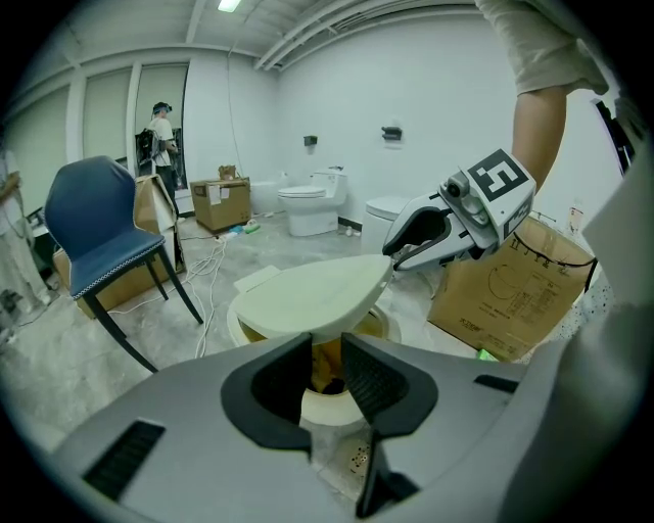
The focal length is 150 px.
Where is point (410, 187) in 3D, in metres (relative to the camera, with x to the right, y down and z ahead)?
(0.829, -0.709, 1.356)

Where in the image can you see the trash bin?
(236, 330)

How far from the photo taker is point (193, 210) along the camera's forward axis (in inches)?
80.12

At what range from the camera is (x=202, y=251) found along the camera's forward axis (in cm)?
116.1

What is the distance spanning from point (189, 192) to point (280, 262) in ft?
7.435

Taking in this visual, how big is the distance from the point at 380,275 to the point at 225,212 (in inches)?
70.79

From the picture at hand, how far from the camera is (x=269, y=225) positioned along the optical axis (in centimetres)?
185.4

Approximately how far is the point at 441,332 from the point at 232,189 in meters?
2.112

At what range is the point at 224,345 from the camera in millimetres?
542

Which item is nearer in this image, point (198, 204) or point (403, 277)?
point (403, 277)

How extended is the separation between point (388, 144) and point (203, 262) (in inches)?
79.72

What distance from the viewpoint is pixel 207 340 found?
54.1 centimetres

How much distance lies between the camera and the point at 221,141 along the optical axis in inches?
74.50

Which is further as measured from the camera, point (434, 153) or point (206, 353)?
point (434, 153)

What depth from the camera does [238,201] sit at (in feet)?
5.022

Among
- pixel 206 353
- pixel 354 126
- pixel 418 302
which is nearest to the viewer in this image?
pixel 206 353

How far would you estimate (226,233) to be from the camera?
1503 mm

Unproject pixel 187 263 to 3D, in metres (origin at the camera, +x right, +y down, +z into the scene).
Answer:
(-1.116, 0.036, 0.993)
